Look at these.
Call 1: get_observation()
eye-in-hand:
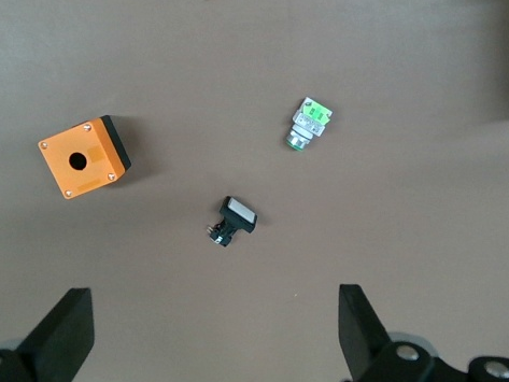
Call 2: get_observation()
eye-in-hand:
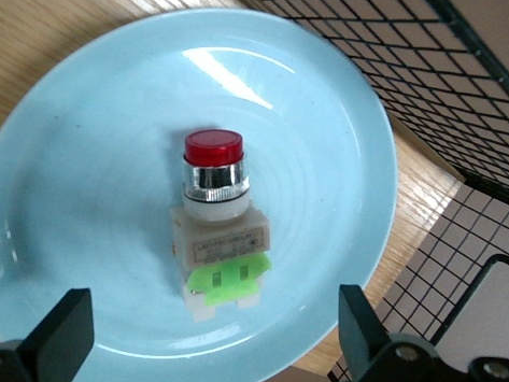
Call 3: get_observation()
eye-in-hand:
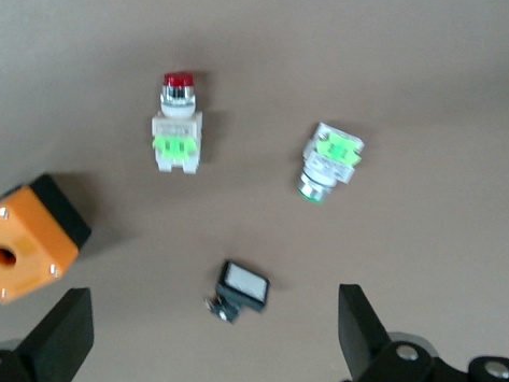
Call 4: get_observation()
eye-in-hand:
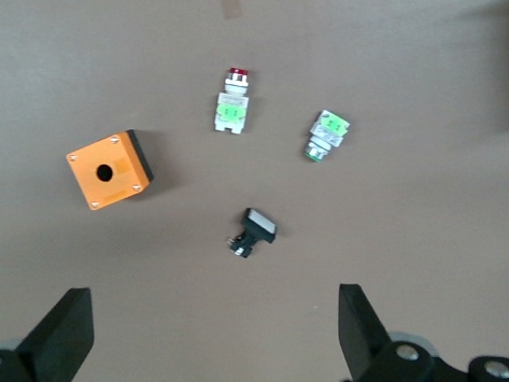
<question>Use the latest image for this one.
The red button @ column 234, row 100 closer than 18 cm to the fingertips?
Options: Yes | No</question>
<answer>No</answer>
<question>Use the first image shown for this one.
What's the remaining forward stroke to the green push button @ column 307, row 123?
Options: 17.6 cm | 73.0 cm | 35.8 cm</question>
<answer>35.8 cm</answer>
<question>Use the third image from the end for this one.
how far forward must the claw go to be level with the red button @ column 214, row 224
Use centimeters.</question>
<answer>0.6 cm</answer>
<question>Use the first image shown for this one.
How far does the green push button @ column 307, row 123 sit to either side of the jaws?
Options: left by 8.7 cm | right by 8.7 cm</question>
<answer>right by 8.7 cm</answer>
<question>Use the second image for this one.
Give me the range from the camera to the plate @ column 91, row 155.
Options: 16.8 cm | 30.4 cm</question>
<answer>16.8 cm</answer>
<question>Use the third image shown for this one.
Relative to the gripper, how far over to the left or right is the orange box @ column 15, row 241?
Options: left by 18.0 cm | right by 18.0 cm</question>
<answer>left by 18.0 cm</answer>
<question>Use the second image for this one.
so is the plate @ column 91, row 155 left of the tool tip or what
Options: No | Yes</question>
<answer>Yes</answer>
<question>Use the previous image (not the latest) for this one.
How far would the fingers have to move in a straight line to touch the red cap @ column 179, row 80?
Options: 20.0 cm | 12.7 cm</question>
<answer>20.0 cm</answer>
